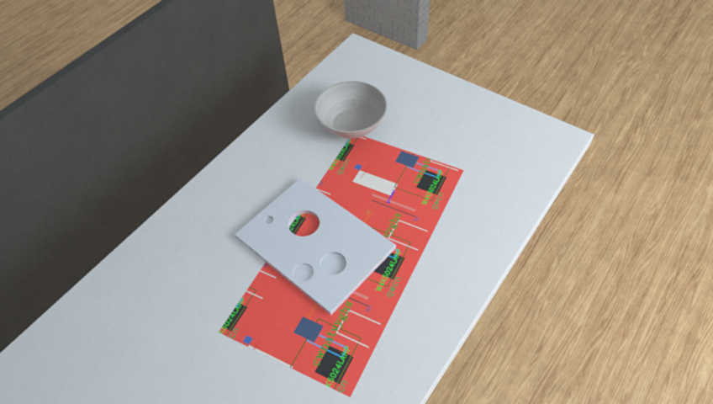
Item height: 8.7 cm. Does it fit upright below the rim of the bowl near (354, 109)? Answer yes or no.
no
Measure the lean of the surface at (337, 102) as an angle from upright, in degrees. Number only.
37
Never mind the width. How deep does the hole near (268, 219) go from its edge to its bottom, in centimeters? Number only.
0.5
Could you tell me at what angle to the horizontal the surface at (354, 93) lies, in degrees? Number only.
59
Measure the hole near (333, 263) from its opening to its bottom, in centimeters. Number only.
0.7
